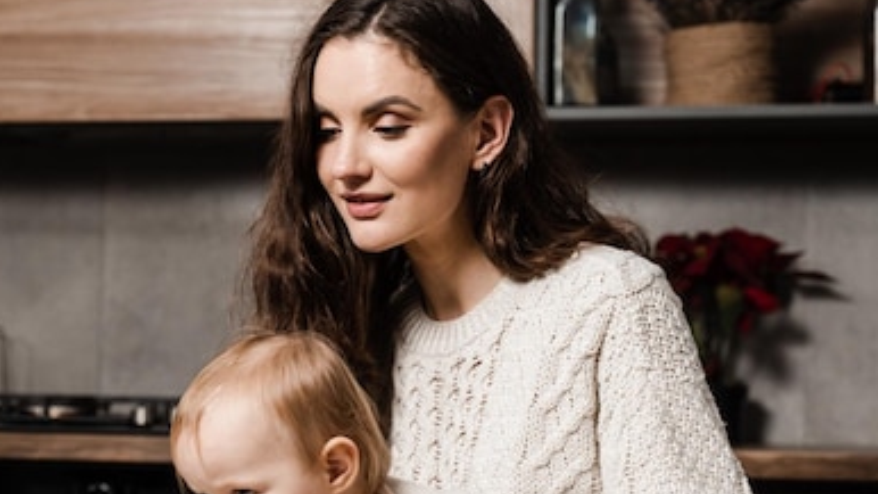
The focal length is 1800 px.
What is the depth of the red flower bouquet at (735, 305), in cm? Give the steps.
Edges: (669, 233), (733, 379)
Real size ≈ 26.5 cm
Size in the image = √((733 - 669)² + (379 - 233)²) = 159 px
Distance from the camera = focal length × real size / size in the image = 1800 × 26.5 / 159 = 300.0 cm
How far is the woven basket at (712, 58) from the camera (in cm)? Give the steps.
Edges: (665, 63), (773, 63)
Real size ≈ 17.8 cm
Size in the image = 773 - 665 = 108 px
Distance from the camera = focal length × real size / size in the image = 1800 × 17.8 / 108 = 296.7 cm
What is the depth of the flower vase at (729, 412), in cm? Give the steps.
Edges: (728, 381), (734, 446)
Real size ≈ 10.8 cm
Size in the image = √((734 - 728)² + (446 - 381)²) = 65 px
Distance from the camera = focal length × real size / size in the image = 1800 × 10.8 / 65 = 299.1 cm
